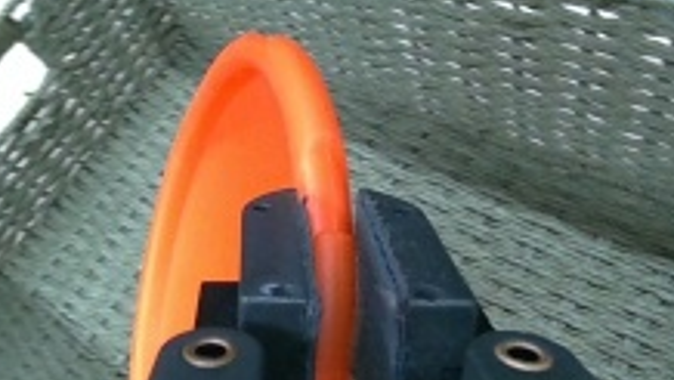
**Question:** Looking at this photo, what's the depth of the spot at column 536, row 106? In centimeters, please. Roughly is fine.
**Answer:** roughly 30 cm

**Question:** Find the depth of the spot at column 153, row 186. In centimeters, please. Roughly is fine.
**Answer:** roughly 39 cm

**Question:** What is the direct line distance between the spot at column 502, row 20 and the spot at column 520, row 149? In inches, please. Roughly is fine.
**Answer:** roughly 3 in

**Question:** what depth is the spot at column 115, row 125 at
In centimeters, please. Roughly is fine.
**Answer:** roughly 42 cm

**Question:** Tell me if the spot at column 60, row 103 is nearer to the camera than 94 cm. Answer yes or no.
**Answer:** yes

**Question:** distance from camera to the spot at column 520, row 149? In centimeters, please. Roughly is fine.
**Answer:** roughly 34 cm

